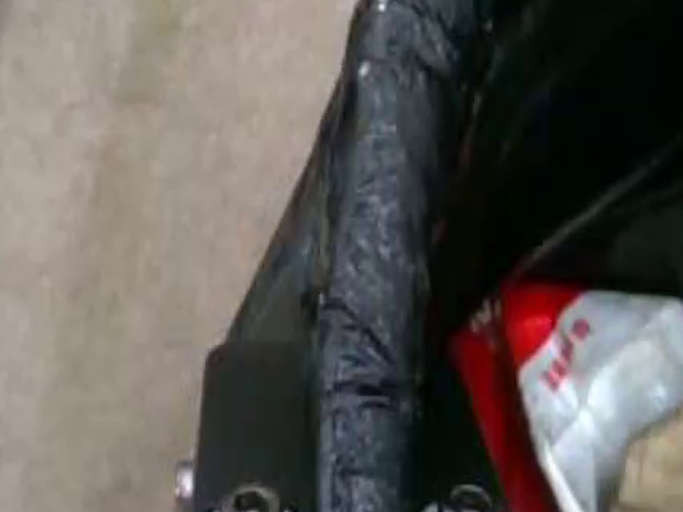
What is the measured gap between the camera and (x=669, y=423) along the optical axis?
248 millimetres

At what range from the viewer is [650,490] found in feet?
0.796

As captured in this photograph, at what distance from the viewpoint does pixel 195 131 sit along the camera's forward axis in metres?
0.552

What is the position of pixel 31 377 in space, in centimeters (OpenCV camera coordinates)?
(-20.0, 5.8, 48.0)

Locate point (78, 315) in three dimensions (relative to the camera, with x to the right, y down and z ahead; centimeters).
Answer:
(-17.3, 2.9, 49.7)

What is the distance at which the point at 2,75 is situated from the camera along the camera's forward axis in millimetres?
578

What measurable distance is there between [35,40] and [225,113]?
0.165 m

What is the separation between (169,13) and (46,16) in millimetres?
100

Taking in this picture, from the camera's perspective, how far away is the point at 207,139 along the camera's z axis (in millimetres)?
550

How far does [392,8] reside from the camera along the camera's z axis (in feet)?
0.375

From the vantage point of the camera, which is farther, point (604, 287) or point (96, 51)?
point (96, 51)

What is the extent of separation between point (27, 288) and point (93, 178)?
76 mm

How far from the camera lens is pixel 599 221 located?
269 millimetres

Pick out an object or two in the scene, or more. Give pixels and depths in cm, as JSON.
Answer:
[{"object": "red-and-white packet", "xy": [578, 379], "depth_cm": 26.8}]

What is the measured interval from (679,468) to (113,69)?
0.457m

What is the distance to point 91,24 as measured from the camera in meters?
0.595
